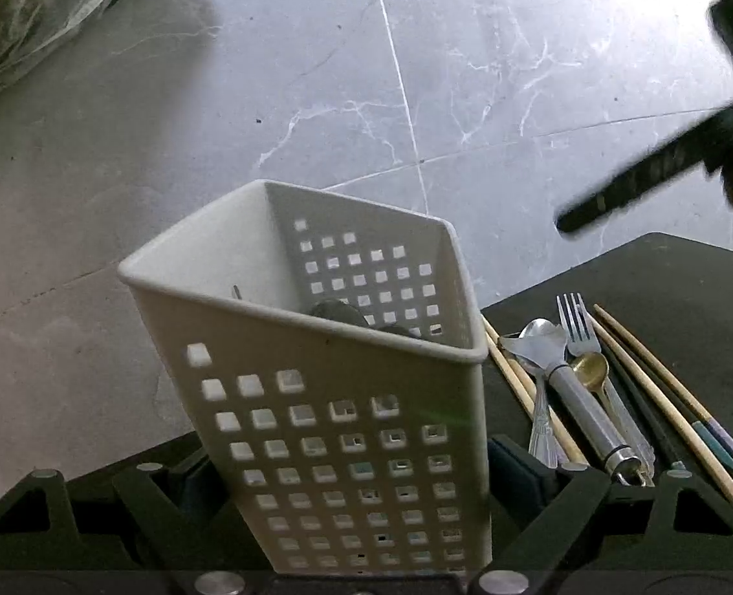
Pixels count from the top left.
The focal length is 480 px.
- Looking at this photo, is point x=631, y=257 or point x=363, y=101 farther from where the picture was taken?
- point x=631, y=257
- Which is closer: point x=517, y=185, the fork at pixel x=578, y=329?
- the fork at pixel x=578, y=329
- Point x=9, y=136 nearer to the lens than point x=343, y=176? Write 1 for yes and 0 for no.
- 1
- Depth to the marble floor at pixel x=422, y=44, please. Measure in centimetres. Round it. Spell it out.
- thirty-four centimetres
